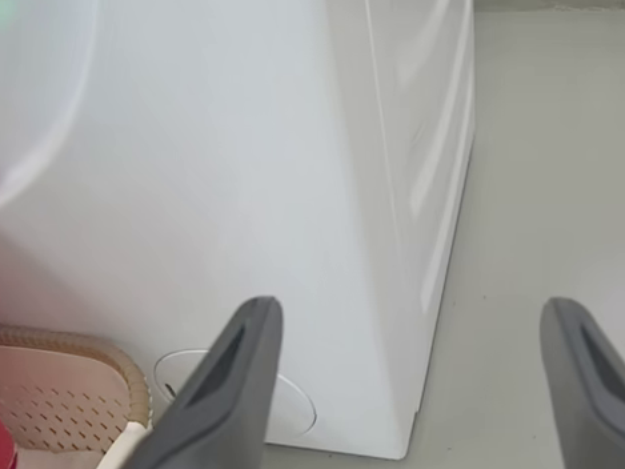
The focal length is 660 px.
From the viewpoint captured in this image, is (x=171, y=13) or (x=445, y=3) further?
(x=445, y=3)

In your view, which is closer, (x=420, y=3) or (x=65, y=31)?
(x=65, y=31)

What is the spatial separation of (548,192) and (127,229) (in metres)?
0.468

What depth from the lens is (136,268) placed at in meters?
0.371

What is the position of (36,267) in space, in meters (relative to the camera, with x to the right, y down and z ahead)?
(-0.156, 0.019, 0.395)

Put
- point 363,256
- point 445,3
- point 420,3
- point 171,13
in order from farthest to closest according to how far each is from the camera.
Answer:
point 445,3 > point 420,3 > point 363,256 > point 171,13

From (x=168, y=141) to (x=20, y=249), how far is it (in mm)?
142

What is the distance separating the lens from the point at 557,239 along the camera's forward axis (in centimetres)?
61.8

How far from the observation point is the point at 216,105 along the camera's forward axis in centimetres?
28.0

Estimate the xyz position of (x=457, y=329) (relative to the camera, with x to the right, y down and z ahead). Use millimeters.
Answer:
(125, 82, 554)

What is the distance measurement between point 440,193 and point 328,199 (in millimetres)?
247

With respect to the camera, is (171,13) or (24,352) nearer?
(171,13)

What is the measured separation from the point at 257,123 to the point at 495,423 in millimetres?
319

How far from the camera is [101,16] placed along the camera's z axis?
0.270 meters

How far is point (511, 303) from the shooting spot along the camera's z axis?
1.863ft

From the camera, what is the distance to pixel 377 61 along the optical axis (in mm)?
304

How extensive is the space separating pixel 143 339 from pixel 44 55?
181 mm

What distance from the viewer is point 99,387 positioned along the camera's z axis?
1.440 feet

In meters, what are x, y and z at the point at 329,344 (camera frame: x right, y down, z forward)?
(0.010, 0.062, 0.371)

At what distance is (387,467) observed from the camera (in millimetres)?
472

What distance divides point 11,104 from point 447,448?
35.5 centimetres

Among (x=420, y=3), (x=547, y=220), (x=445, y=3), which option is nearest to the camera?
(x=420, y=3)

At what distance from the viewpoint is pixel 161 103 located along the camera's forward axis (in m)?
0.288
